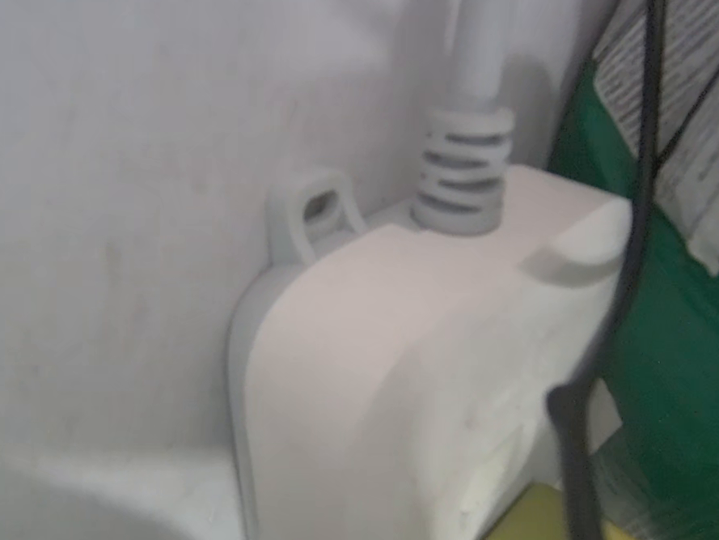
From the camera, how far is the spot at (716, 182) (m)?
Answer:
Looks like 0.108 m.
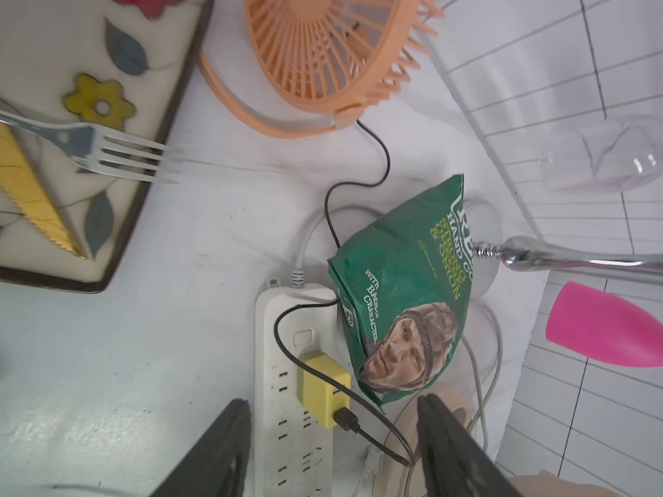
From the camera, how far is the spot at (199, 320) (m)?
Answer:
Looks like 0.220 m.
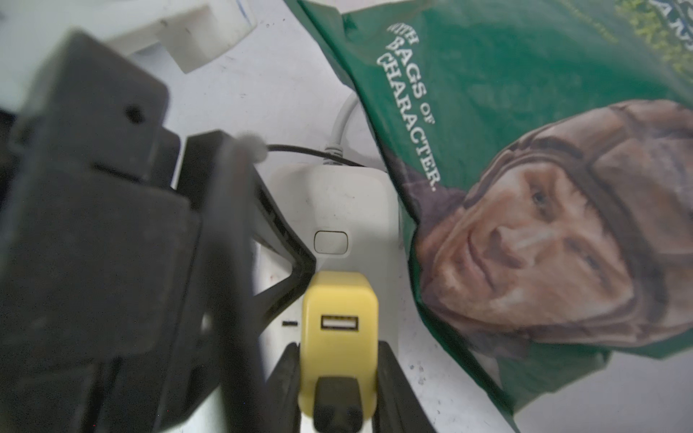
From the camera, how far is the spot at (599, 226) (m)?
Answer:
Looks like 0.077 m.
